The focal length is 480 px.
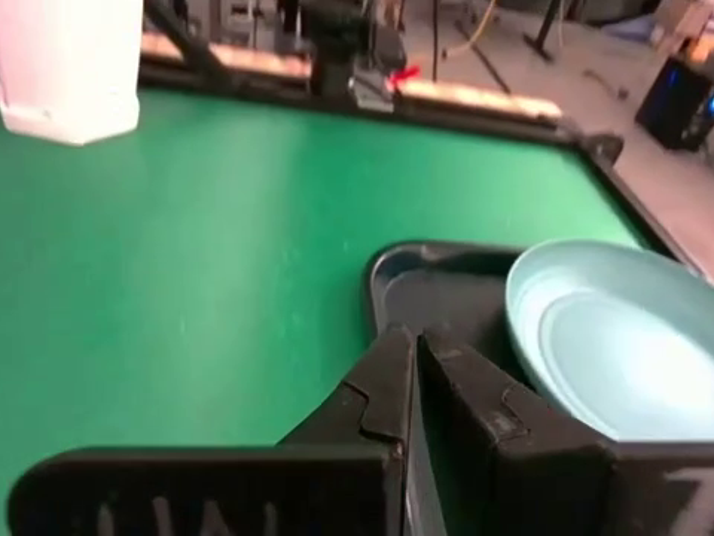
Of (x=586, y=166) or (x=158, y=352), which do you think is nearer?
(x=158, y=352)

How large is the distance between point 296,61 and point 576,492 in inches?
29.03

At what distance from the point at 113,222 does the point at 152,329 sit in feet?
0.403

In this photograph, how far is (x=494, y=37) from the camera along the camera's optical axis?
168.39 inches

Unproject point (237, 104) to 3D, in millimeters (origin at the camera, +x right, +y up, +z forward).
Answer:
(-147, 200, 597)

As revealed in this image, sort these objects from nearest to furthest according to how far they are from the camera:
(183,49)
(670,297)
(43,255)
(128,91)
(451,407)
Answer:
(451,407)
(43,255)
(670,297)
(128,91)
(183,49)

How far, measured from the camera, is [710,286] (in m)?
0.421

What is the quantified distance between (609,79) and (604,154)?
4.061 m

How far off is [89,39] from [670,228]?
2663mm

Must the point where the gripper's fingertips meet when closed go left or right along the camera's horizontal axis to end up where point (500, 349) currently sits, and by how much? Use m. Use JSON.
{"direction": "right", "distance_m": 0.096}

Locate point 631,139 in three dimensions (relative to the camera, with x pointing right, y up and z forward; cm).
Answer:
(184.4, 86.5, 313.1)

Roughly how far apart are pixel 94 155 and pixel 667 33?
19.370 feet

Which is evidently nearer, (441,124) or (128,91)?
(128,91)

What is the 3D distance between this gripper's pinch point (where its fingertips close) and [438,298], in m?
0.297

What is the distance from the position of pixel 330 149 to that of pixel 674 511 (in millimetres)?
547

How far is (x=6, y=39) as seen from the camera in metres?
0.416

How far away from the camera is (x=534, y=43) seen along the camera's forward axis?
439.9cm

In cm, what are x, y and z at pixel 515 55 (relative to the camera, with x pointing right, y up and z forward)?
(135.5, 181.1, 402.7)

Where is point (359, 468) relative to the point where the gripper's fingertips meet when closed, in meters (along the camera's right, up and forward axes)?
(-0.015, 0.003, -0.074)

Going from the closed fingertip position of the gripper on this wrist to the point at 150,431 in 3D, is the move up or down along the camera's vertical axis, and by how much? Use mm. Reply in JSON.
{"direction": "down", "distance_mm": 76}

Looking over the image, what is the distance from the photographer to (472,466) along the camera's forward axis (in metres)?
0.066

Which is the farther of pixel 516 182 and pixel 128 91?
pixel 516 182

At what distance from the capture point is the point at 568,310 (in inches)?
16.01

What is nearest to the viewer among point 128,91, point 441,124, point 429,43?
point 128,91

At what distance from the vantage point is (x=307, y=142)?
56.1cm

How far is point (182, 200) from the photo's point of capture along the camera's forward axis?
44.2cm

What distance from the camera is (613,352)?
1.251ft
